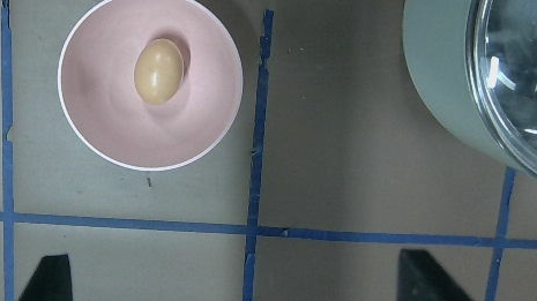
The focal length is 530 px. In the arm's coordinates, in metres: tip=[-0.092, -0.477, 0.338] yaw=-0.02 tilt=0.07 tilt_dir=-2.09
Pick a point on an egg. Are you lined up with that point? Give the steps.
Egg: pixel (158, 68)
Where the gripper would land: (216, 80)
Offset right in the image ≈ -0.049 m
Offset up in the image ≈ 0.012 m
Image right, in the arm's axes = (cos(yaw), sin(yaw)) = (cos(-0.02), sin(-0.02)) = (1.000, -0.020)
Image up, in the arm's axes = (-sin(yaw), cos(yaw)) = (0.020, 1.000)
Move = offset right · image right + offset up · image up = -0.049 · (1.000, -0.020) + 0.012 · (0.020, 1.000) = (-0.049, 0.013) m
Target = tip + move = (-0.092, -0.477) + (-0.049, 0.013) = (-0.141, -0.464) m
Length of the move = √((-0.049)² + 0.013²) = 0.051 m
Lined up (within 0.02 m)? 0.051 ≥ 0.02, so no
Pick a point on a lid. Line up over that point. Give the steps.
Lid: pixel (513, 15)
Where the gripper would land: (216, 80)
Offset right in the image ≈ 0.244 m
Offset up in the image ≈ 0.056 m
Image right, in the arm's axes = (cos(yaw), sin(yaw)) = (cos(-0.02), sin(-0.02)) = (1.000, -0.020)
Image up, in the arm's axes = (-sin(yaw), cos(yaw)) = (0.020, 1.000)
Move = offset right · image right + offset up · image up = 0.244 · (1.000, -0.020) + 0.056 · (0.020, 1.000) = (0.245, 0.051) m
Target = tip + move = (-0.092, -0.477) + (0.245, 0.051) = (0.153, -0.426) m
Length of the move = √(0.245² + 0.051²) = 0.250 m
Lined up before moving (within 0.02 m)? 0.250 ≥ 0.02, so no
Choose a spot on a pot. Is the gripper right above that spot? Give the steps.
Pot: pixel (479, 7)
Where the gripper would land: (216, 80)
Offset right in the image ≈ 0.174 m
Offset up in the image ≈ 0.066 m
Image right, in the arm's axes = (cos(yaw), sin(yaw)) = (cos(-0.02), sin(-0.02)) = (1.000, -0.020)
Image up, in the arm's axes = (-sin(yaw), cos(yaw)) = (0.020, 1.000)
Move = offset right · image right + offset up · image up = 0.174 · (1.000, -0.020) + 0.066 · (0.020, 1.000) = (0.175, 0.063) m
Target = tip + move = (-0.092, -0.477) + (0.175, 0.063) = (0.083, -0.414) m
Length of the move = √(0.175² + 0.063²) = 0.186 m
Lined up (within 0.02 m)? 0.186 ≥ 0.02, so no
